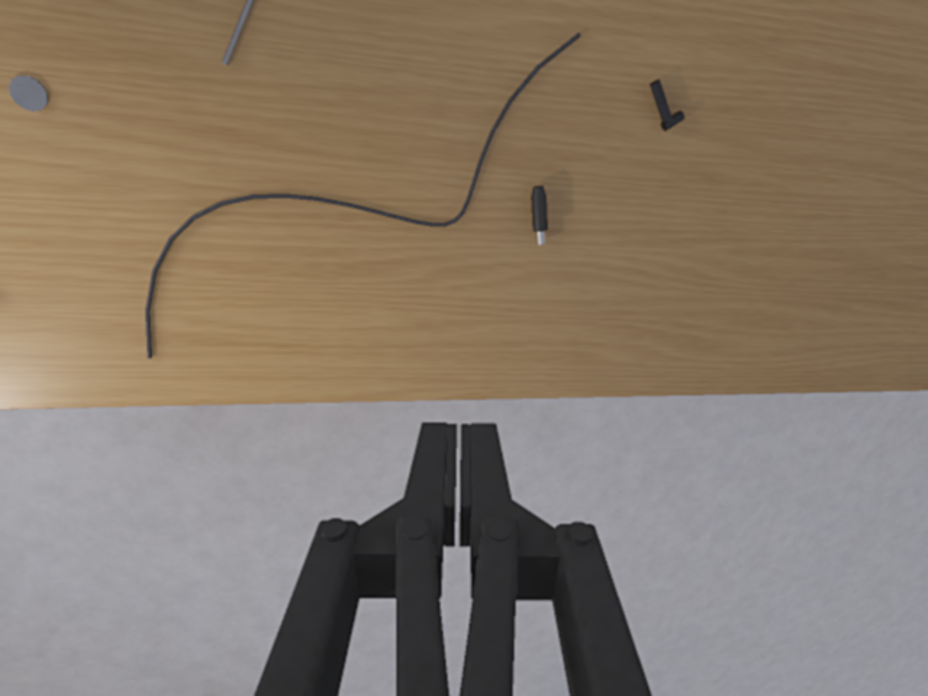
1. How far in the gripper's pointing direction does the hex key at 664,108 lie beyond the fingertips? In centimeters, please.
29.8 cm.
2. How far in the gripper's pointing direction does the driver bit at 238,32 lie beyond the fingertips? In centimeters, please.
24.8 cm.
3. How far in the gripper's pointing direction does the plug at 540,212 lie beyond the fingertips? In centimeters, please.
27.1 cm.
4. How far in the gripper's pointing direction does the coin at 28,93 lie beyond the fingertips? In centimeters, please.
22.3 cm.
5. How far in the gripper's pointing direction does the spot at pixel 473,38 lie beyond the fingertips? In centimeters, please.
28.0 cm.
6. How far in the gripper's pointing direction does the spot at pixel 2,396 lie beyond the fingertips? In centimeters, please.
19.5 cm.
